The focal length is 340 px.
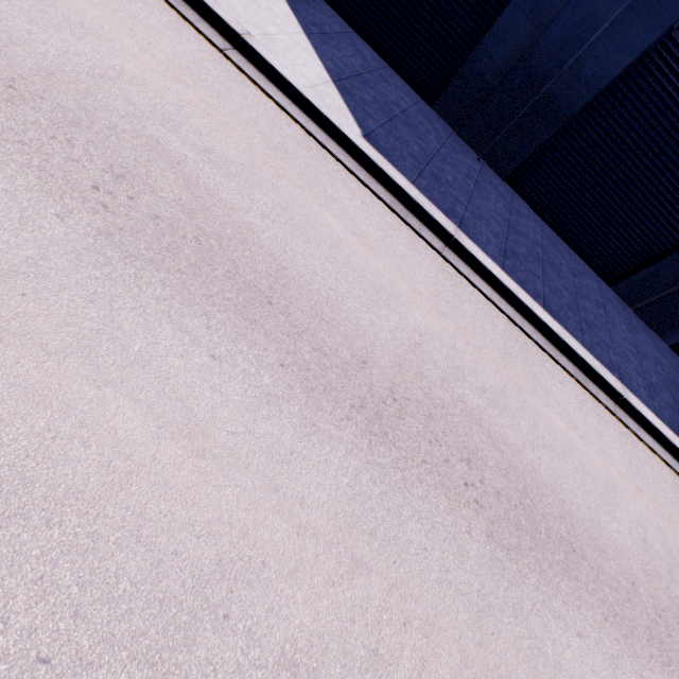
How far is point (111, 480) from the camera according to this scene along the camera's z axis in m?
2.30

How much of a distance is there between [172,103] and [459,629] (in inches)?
264

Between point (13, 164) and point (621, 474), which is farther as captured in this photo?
point (621, 474)

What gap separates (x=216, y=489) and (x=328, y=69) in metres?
8.09

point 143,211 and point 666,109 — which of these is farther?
point 666,109

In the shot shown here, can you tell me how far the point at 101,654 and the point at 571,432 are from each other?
6613 mm

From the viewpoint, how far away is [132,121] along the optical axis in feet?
12.8

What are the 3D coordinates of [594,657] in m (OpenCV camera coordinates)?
(2.84, 3.54, 3.78)

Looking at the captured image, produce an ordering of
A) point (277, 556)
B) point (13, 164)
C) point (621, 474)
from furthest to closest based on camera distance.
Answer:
point (621, 474) → point (13, 164) → point (277, 556)

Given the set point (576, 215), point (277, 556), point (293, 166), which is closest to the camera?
point (277, 556)

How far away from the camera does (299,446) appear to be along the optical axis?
3.12m

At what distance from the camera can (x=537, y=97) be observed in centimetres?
869

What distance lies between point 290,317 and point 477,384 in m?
3.04

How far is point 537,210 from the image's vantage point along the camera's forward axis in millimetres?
10719

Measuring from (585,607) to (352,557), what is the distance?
3.34 m

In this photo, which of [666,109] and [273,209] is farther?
[666,109]

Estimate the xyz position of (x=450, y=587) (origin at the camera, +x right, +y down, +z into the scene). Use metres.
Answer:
(1.06, 2.37, 3.25)

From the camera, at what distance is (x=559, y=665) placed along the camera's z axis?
349 centimetres

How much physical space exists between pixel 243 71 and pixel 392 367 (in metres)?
5.48

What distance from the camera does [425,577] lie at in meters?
3.17

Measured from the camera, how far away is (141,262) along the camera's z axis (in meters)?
3.15

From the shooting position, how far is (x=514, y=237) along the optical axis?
27.0 ft

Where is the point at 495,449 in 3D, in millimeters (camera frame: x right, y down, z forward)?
(2105, 1477, 4566)
